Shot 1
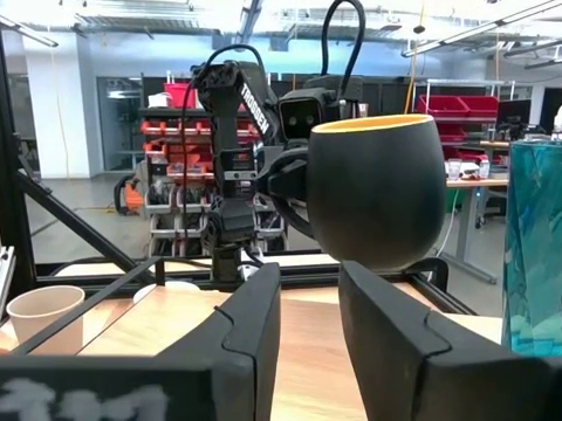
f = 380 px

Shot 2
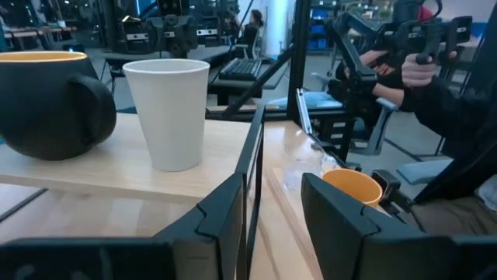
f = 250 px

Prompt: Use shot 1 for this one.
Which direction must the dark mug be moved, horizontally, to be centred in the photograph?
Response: left

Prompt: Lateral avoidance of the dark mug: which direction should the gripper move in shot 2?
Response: right

